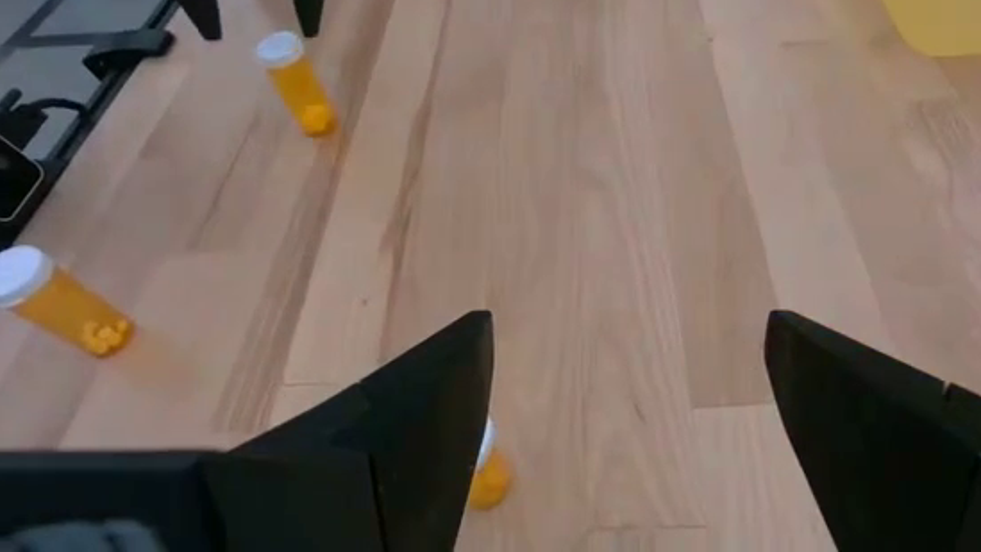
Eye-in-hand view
Question: Checking: how far is the bottle at pixel (43, 293) from my camera right now?
A) 24.2cm
B) 5.0cm
C) 11.0cm
Answer: A)

Question: How far forward until the jaws are level with the round white cap at pixel (24, 263)?
A) 26.9cm
B) 58.7cm
C) 12.3cm
D) 127.9cm
Answer: C)

Question: how far is the round white cap at pixel (24, 263) off the gripper centerline, left or right?
A) left 23.9cm
B) right 23.9cm
Answer: A)

